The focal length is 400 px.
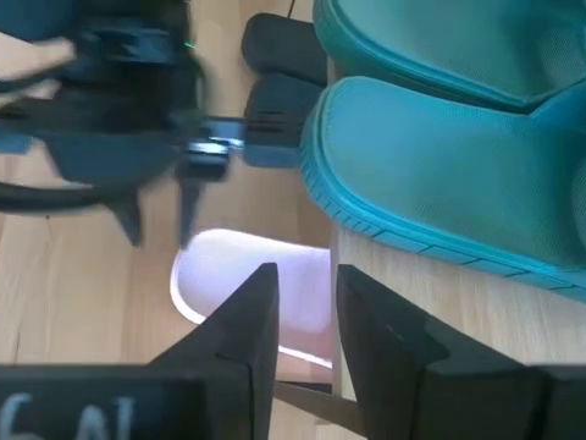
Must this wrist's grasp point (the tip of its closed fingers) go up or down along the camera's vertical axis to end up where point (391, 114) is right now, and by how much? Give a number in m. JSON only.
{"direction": "up", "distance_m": 0.067}

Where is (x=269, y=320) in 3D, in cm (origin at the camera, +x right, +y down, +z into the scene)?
(-0.5, 1.9, 7.6)

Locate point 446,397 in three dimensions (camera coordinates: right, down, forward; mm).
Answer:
(20, 23, 53)

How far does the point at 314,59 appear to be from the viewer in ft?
1.390

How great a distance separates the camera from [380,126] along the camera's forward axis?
7.06 inches

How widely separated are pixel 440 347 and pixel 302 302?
0.270 metres

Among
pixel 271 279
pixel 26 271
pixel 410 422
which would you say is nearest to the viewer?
pixel 410 422

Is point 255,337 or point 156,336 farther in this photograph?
point 156,336

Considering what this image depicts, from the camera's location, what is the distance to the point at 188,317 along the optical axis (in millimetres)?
302

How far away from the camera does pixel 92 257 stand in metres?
0.301

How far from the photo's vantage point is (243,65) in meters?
0.422

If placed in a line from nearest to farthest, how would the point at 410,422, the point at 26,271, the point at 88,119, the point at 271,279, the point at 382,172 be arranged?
the point at 410,422 → the point at 271,279 → the point at 382,172 → the point at 88,119 → the point at 26,271

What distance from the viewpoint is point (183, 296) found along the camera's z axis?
1.005 feet

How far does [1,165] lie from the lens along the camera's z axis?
312 millimetres

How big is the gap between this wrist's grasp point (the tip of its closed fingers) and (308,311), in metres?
0.225

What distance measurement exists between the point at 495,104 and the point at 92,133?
213 mm

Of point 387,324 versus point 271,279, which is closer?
point 387,324

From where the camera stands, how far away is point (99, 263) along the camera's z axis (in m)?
0.301

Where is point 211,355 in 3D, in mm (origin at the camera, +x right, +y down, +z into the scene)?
(-12, 20, 60)

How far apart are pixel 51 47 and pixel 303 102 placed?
25.0cm

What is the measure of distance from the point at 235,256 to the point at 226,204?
4.9 centimetres

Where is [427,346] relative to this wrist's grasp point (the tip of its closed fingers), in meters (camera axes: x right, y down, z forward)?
(0.016, 0.002, -0.046)

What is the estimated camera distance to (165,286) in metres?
0.307

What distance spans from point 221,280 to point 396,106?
198mm

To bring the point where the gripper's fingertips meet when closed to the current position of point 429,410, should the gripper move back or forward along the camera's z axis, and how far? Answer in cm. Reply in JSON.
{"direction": "back", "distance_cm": 5.3}

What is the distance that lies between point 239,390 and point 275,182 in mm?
326

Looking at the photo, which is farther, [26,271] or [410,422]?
[26,271]
